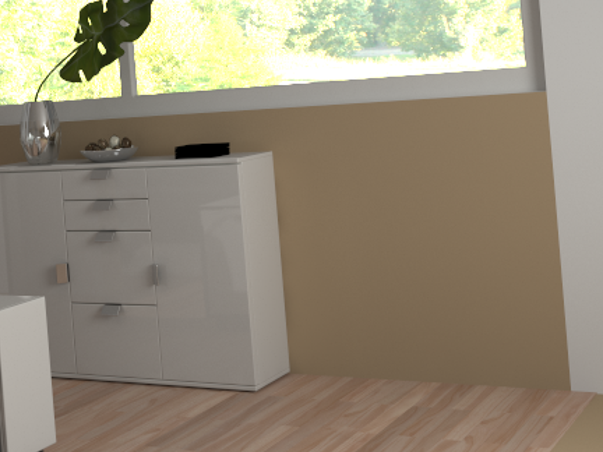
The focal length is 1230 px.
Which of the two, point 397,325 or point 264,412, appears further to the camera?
point 397,325

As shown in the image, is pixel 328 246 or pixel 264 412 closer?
pixel 264 412

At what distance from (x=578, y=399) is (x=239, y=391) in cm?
151

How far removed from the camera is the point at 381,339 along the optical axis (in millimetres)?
5966

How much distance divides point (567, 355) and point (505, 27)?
1.46 metres

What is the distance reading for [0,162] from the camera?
6.76 metres

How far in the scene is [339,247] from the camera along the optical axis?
5.98 m

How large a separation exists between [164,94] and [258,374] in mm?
1543

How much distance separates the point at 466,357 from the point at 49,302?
209cm

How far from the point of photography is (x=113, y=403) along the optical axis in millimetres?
5794

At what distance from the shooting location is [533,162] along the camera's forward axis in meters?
5.54

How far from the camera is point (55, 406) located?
5.80 meters

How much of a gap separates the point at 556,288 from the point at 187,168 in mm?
1733

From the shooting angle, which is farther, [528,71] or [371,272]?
[371,272]

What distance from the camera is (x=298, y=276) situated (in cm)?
610

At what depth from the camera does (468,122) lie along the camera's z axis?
5.63 metres

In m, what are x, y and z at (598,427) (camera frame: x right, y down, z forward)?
(1.14, 0.77, 5.11)

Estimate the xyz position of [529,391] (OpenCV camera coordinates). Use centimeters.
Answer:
(98, 71, 566)

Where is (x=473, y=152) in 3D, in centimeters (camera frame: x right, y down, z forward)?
(77, -33, 565)

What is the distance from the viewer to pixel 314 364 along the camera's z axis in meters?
6.13

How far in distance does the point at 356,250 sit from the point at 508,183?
0.80 metres
